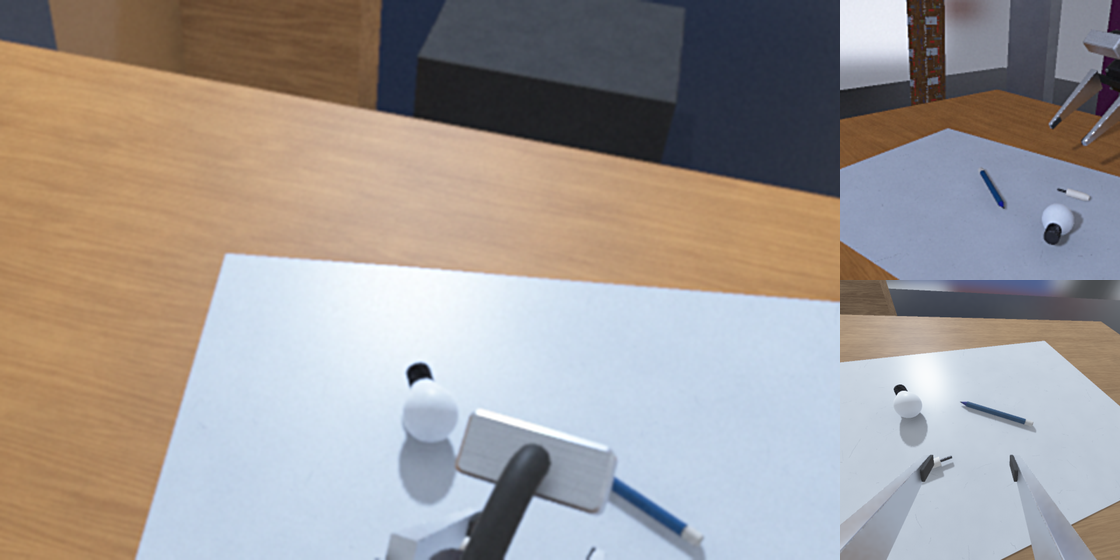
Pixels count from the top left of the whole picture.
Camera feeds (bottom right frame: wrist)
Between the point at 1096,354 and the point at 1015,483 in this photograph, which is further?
the point at 1096,354

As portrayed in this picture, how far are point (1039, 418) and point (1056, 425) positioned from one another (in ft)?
0.088

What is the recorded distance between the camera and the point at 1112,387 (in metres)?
0.300

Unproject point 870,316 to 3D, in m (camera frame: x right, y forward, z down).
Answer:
(-0.291, 0.431, -0.276)

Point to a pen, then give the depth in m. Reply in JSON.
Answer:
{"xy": [998, 413], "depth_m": 0.232}

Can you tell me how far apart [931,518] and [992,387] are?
0.208 m

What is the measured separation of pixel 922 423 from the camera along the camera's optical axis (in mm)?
223

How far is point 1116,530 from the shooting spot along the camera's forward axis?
0.155m

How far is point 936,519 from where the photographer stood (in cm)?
15.4

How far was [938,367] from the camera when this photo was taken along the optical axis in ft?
1.003

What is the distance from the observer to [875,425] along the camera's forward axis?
21.8cm

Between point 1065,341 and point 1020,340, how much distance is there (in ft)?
0.413

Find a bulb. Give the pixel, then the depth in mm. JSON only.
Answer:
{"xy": [906, 402], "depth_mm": 203}

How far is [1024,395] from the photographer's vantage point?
10.62 inches

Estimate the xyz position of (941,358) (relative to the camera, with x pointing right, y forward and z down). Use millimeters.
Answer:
(-79, 326, -126)

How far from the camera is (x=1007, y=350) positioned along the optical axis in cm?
36.0

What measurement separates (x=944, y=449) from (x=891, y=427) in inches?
3.11

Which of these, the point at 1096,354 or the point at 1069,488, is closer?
the point at 1069,488
